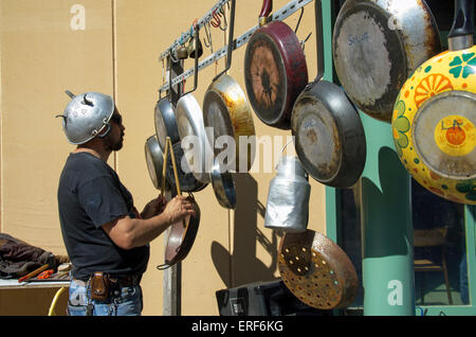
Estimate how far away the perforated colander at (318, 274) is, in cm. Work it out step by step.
Edge pixels: (279, 272), (356, 272)
True span ≈ 28.6 cm
Span in the image = 356 − 279 = 77 px
Focal length ≈ 500 px
Distance from the camera = focal length × true span / span in the image = 500 × 28.6 / 77 = 185.7 cm
